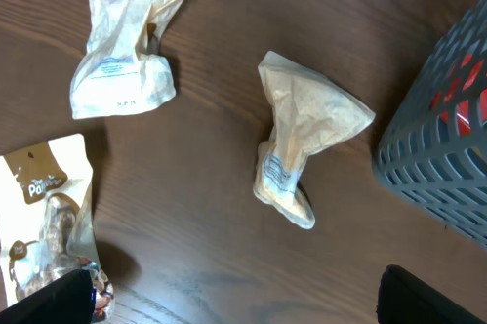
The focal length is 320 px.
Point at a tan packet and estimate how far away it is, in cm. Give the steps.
Position in the image: (34, 181)
Edge pixels: (1, 249), (91, 226)
Apparent size = sqrt((91 - 1)^2 + (249 - 226)^2) = 93 px
Real size ≈ 11.1 cm
Depth = focal length * real size / apparent size = 320 * 11.1 / 93 = 38.2 cm
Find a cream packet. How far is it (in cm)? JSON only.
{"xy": [121, 84], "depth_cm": 36.3}
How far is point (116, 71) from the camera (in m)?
0.360
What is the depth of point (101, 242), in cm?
38.6
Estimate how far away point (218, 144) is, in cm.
40.3
